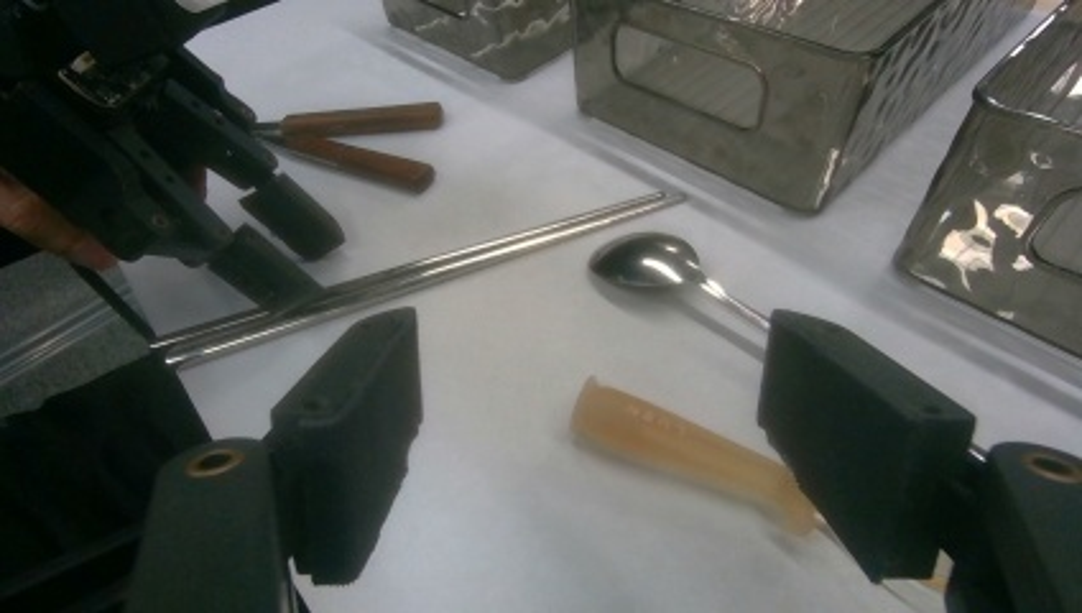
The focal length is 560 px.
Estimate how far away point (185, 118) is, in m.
0.216
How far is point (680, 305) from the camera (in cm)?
22.7
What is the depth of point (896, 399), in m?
0.070
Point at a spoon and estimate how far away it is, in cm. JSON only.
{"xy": [646, 261], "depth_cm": 23.3}
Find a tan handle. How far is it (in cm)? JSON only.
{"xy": [626, 425], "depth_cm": 17.9}
